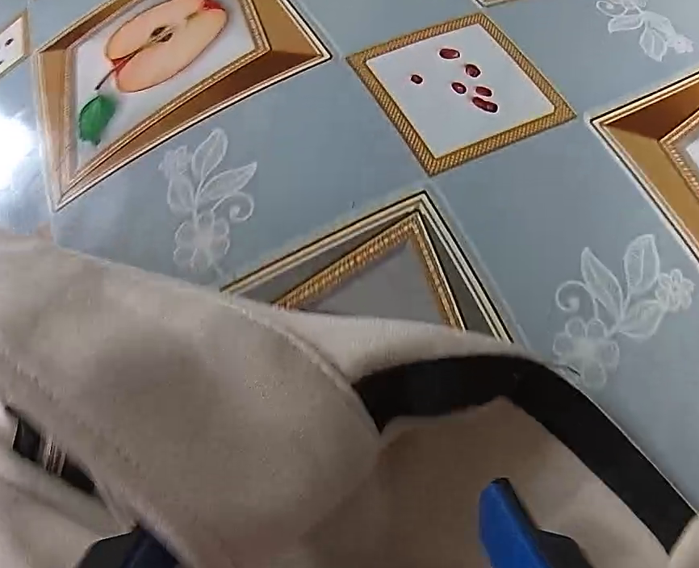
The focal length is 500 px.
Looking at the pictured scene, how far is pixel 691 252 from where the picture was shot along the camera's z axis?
14.0cm

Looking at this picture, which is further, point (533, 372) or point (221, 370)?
point (533, 372)

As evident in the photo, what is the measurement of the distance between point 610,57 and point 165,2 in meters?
0.22

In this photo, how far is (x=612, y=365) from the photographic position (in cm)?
13.5

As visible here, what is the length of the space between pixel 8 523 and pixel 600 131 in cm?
25.9

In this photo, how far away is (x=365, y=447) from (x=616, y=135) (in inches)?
5.80

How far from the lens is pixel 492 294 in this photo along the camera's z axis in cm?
15.1

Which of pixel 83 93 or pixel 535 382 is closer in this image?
pixel 535 382

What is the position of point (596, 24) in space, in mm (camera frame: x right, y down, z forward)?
(112, -124, 186)

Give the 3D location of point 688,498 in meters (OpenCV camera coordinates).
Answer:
(0.103, 0.058, 0.113)

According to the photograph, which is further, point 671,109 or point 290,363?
point 671,109

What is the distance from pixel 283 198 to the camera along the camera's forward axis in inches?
6.75

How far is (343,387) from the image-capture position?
0.11m

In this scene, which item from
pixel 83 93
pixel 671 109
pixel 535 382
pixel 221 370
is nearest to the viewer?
pixel 221 370

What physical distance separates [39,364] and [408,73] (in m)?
0.16

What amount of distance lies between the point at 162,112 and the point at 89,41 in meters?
0.09

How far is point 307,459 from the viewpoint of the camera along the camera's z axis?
0.11m

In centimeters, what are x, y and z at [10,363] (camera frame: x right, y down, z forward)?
(-7.9, 1.5, 9.6)

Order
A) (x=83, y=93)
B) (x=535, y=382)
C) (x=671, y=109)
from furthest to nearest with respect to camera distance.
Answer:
1. (x=83, y=93)
2. (x=671, y=109)
3. (x=535, y=382)

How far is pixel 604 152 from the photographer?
163 mm

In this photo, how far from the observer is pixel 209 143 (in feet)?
0.60

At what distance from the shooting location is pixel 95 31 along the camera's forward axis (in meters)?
0.23

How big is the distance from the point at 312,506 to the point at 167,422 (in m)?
0.04
